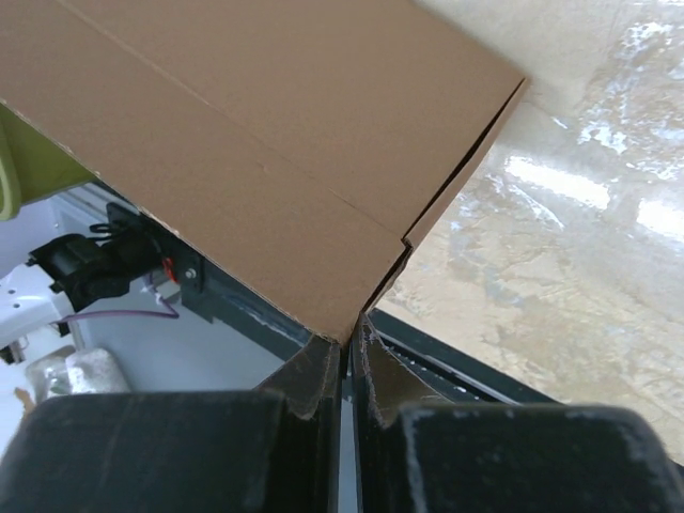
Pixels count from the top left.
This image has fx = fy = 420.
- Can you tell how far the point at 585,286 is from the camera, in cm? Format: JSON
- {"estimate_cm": 32.6}
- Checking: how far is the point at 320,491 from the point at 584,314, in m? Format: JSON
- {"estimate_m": 0.334}
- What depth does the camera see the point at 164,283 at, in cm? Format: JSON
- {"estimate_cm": 64.7}
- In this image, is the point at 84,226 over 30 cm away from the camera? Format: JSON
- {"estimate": true}
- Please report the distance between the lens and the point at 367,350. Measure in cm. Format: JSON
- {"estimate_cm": 10.1}
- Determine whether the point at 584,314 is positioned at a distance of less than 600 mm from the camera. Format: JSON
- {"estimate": true}
